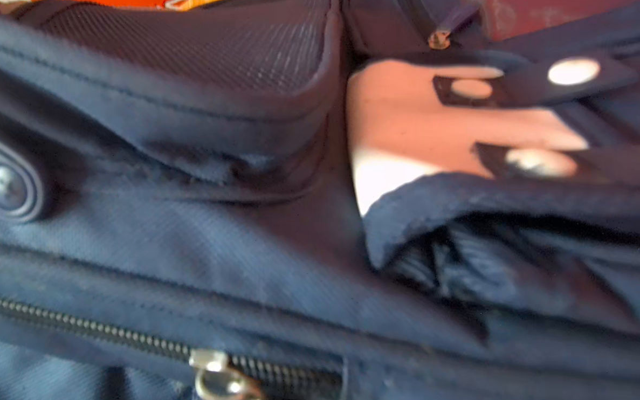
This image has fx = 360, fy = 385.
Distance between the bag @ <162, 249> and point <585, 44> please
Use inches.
8.0 inches
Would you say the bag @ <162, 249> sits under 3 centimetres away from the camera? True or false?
False
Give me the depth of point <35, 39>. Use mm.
57 millimetres
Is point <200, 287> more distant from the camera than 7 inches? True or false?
False
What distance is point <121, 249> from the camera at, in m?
0.070 metres
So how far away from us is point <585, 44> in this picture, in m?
0.183 metres
